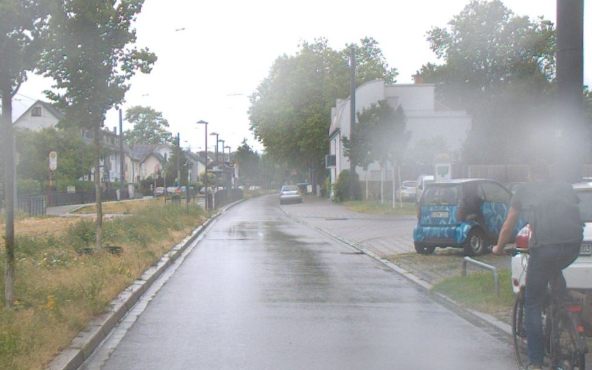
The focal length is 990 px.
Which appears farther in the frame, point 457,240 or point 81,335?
point 457,240

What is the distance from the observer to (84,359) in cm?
831

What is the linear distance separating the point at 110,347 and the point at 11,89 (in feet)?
10.7

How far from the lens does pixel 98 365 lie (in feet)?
27.3

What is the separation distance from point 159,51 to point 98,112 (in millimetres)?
1564

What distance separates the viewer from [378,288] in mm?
14720

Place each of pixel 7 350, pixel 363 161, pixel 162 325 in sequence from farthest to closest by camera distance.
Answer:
pixel 363 161, pixel 162 325, pixel 7 350

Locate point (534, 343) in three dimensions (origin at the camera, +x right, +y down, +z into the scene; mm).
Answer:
(1929, 1229, 8106)

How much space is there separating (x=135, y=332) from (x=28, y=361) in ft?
8.70

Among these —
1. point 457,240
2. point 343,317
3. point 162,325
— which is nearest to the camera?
point 162,325

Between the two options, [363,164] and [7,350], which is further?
[363,164]

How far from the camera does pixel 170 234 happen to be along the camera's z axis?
2542 centimetres

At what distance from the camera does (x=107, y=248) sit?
56.8 ft

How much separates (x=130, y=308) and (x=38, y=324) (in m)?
2.55

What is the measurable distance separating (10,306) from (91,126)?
25.1ft

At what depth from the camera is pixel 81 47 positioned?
17.2m

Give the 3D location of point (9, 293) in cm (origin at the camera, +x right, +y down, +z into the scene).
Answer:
(-317, 114, 1082)

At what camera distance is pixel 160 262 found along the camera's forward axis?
17062 mm

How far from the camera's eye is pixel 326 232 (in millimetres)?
31141

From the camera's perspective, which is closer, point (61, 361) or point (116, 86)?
point (61, 361)

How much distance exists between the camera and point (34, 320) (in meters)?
9.69

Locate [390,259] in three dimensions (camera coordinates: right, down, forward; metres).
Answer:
(1.88, 1.41, 19.77)

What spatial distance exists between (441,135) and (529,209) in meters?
68.9
